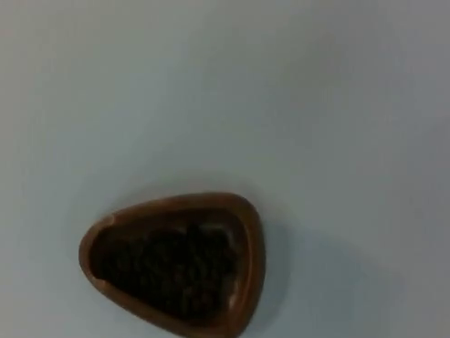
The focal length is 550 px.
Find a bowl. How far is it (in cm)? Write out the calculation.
Pixel: (223, 210)
Endpoints: (82, 268), (264, 268)
Size in pixels = 264 − 82 = 182 px
True size ≈ 9.0 cm
Depth = focal length × true size / size in pixels = 550 × 9.0 / 182 = 27.2 cm
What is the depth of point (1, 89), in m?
0.323
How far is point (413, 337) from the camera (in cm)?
28.4
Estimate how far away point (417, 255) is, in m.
0.290
